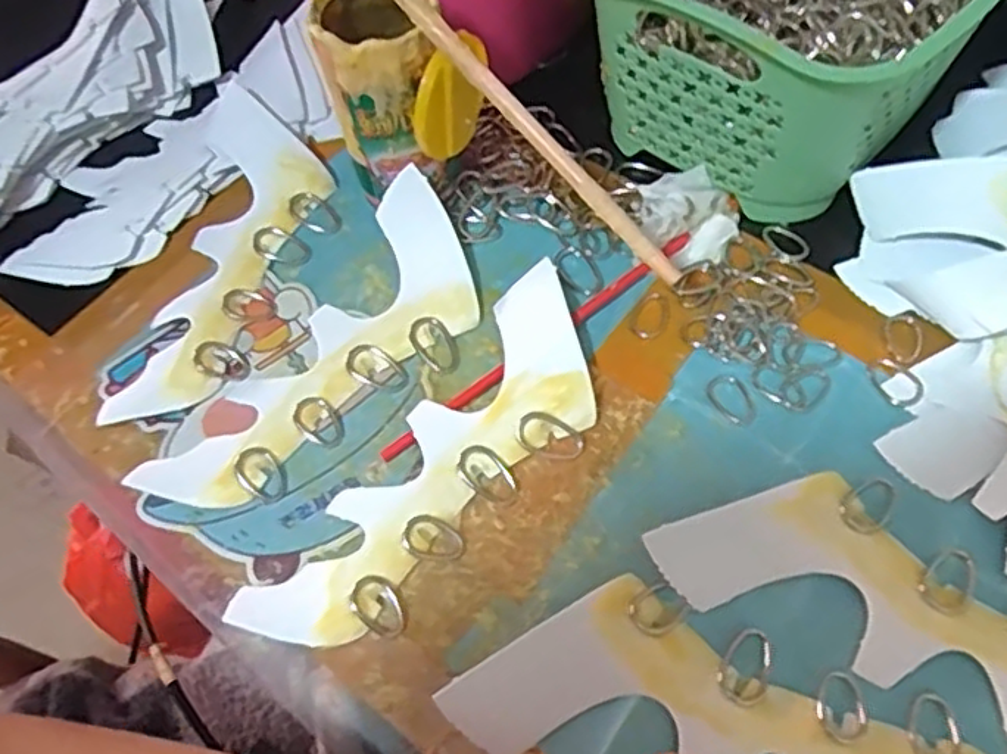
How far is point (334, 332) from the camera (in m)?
0.42
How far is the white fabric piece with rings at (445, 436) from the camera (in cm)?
40.4
